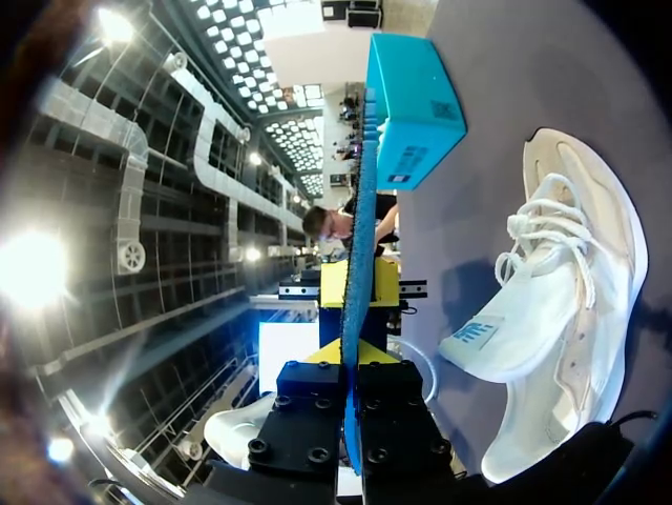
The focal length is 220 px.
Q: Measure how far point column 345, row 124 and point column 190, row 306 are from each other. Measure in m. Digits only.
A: 7.61
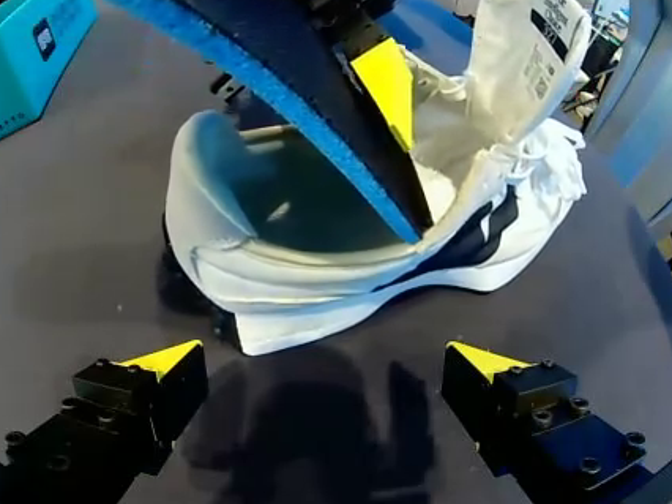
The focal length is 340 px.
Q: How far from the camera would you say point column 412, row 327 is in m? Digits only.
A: 0.19
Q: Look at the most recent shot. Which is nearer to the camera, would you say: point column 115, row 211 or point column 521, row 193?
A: point column 521, row 193
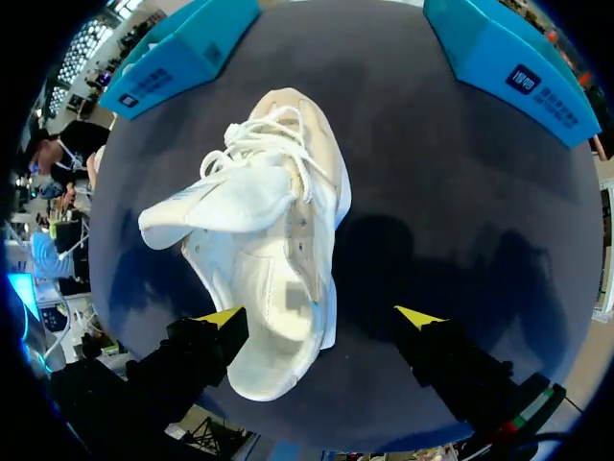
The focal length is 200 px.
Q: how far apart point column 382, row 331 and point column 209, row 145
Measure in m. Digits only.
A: 0.34
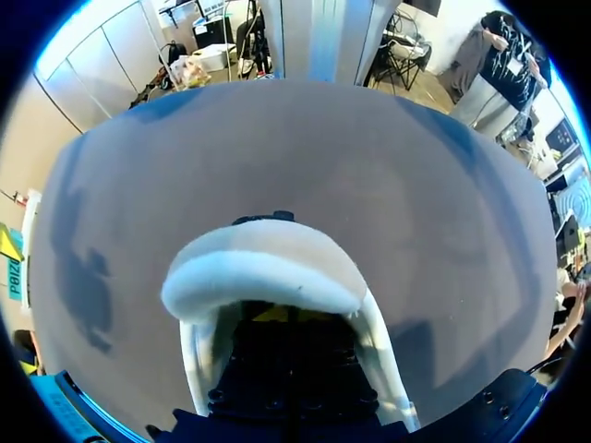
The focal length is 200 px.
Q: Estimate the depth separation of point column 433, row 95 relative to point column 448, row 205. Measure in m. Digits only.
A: 1.21
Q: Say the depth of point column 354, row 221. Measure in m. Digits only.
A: 0.16
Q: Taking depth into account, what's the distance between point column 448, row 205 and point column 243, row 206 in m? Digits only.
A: 0.21
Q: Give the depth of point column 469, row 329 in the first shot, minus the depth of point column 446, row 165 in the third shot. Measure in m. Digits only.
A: -0.09
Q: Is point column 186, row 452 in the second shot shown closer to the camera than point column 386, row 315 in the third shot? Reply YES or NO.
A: YES
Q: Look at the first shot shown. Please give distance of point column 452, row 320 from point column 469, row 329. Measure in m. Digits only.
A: 0.37
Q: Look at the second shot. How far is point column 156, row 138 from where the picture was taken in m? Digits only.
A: 0.25
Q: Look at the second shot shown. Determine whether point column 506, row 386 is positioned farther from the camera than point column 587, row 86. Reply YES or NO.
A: NO
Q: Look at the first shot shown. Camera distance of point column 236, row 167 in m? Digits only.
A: 6.57
